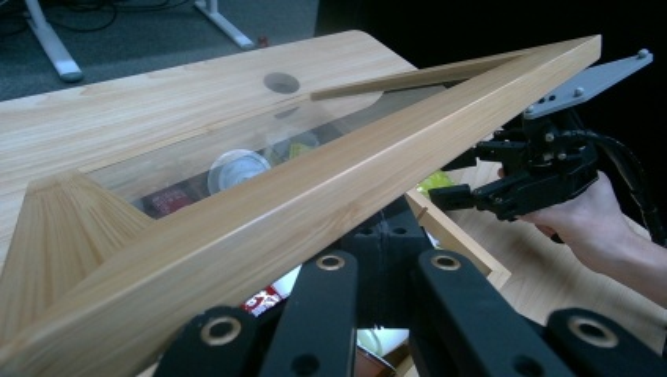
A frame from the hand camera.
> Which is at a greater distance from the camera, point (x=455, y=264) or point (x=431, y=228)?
point (x=431, y=228)
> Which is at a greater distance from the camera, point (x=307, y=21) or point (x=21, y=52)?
point (x=307, y=21)
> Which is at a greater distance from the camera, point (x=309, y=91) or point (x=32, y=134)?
point (x=309, y=91)
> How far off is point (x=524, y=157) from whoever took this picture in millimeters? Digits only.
317
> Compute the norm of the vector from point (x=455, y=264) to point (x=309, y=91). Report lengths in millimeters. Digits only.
437
